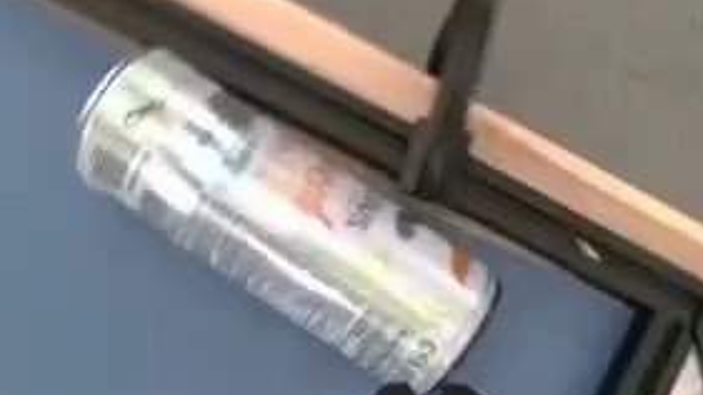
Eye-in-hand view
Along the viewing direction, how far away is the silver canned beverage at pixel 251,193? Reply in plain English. The distance from the camera to the silver canned beverage at pixel 251,193 is 26.1 cm.
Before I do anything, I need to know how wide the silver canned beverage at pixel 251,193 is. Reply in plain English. To fit around the silver canned beverage at pixel 251,193, the fingers should spread 5.5 cm.
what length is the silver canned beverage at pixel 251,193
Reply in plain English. Tip to tip, the silver canned beverage at pixel 251,193 measures about 14.9 cm.
